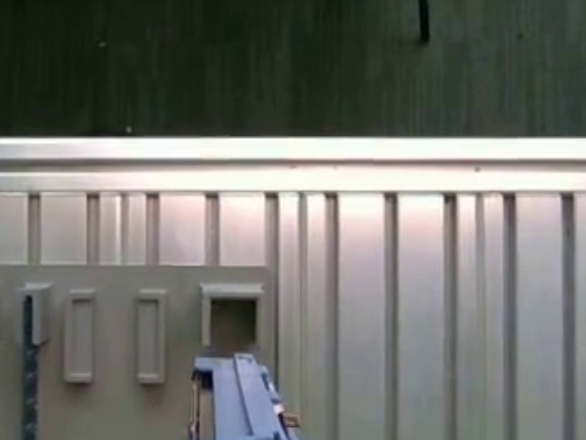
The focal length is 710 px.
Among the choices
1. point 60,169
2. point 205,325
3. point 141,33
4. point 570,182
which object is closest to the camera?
point 205,325

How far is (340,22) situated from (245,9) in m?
0.174

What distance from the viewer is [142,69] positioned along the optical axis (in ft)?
4.141

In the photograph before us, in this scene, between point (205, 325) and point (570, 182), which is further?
point (570, 182)

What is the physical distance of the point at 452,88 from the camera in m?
1.337

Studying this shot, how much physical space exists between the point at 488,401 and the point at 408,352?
0.062 meters

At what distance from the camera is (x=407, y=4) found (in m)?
1.329

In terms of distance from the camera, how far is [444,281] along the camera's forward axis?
0.489 m

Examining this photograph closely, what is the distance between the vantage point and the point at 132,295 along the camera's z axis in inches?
17.78

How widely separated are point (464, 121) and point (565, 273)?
0.876 m

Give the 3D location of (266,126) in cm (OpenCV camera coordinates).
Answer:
(-4.9, -16.8, 128.8)

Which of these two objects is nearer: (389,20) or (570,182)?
(570,182)

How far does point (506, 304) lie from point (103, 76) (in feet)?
3.129

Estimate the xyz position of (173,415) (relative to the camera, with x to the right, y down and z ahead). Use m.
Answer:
(-0.078, 0.127, 0.454)

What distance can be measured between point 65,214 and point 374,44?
3.156 ft

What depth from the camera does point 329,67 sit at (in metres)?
1.306

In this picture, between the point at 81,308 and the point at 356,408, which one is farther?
the point at 356,408

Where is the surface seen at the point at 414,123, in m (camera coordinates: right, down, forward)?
(0.215, -0.175, 1.325)

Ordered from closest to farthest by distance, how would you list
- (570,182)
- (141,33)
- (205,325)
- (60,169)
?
(205,325), (60,169), (570,182), (141,33)

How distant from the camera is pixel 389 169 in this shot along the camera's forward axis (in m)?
0.487

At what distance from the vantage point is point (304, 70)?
1.299 m

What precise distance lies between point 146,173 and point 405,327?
0.201 meters

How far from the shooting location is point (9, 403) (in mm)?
442
